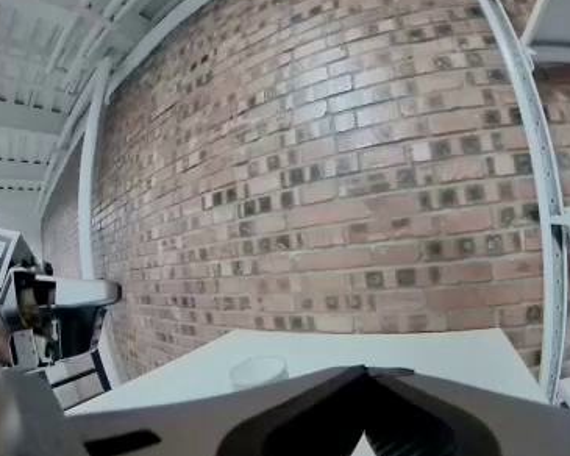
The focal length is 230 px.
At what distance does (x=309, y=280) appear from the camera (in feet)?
2.120

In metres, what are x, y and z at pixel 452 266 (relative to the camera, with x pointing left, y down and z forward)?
(-0.374, 0.085, 0.437)

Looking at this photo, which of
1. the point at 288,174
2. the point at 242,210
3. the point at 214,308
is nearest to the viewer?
the point at 288,174

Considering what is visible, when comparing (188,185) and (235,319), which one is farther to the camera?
(188,185)

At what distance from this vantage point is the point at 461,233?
428mm

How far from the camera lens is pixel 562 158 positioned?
0.281 meters

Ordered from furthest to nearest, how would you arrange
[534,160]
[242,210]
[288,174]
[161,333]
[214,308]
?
1. [161,333]
2. [214,308]
3. [242,210]
4. [288,174]
5. [534,160]

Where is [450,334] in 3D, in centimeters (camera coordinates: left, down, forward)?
(-36.6, 24.9, 41.3)

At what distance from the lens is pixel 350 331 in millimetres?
576

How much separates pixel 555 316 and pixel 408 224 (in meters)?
0.410

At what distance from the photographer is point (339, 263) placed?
597mm

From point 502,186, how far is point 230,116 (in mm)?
875

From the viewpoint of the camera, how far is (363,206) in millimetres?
565

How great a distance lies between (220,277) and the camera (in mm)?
847

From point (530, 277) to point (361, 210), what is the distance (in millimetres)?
447

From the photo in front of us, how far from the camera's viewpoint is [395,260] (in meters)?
0.514

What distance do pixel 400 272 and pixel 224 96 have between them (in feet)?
2.877

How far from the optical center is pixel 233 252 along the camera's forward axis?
811mm

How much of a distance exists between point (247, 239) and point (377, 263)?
417mm

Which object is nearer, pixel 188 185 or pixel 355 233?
pixel 355 233

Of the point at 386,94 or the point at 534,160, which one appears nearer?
the point at 534,160

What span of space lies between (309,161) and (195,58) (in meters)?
0.873

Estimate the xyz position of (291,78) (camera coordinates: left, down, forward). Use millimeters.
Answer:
(4, -472, 708)
